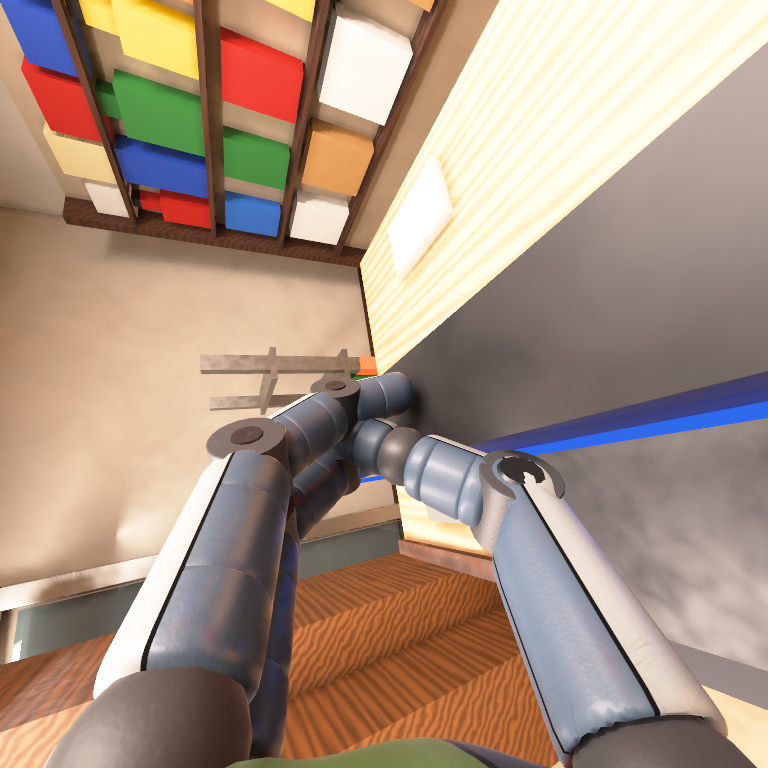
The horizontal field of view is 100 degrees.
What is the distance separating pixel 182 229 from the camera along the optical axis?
2406mm

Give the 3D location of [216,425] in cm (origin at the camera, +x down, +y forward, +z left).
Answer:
(33.2, 253.7, 134.0)

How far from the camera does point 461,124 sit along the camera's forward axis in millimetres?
733

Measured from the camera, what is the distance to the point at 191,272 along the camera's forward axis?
2.853m

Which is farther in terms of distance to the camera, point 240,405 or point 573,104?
point 240,405

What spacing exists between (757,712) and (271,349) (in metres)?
2.256

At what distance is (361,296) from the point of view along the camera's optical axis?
3.549m

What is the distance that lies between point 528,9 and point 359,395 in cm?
86.0

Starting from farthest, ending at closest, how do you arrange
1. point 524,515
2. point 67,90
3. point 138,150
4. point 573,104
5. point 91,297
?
point 91,297 > point 138,150 > point 67,90 > point 573,104 > point 524,515

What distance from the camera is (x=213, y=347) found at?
2.722m

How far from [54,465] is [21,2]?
2327mm

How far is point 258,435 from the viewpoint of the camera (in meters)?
0.074

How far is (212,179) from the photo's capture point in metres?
2.073

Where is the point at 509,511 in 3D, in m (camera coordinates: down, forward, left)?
(0.028, 0.070, -0.028)

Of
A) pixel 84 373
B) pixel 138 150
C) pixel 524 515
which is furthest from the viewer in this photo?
pixel 84 373

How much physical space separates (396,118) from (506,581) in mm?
2417

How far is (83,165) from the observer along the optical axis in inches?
74.38

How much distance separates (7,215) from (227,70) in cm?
226.8

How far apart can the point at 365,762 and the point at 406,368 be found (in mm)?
106

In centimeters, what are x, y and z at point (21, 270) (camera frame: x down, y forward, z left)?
(-83.8, 234.2, 267.6)

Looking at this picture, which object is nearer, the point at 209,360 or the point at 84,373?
the point at 209,360

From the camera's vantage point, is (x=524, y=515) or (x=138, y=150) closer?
(x=524, y=515)

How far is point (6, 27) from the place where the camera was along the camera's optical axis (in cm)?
140.0
